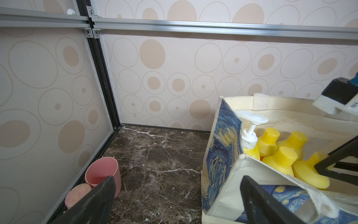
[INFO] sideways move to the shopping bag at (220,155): 9.7 cm to the right
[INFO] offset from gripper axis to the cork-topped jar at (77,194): 21.8 cm to the left, then 18.5 cm down
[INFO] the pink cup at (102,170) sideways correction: 21.8 cm to the left
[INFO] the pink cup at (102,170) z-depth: 36.5 cm
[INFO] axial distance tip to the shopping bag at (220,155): 14.7 cm
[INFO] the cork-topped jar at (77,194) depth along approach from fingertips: 10.5 cm
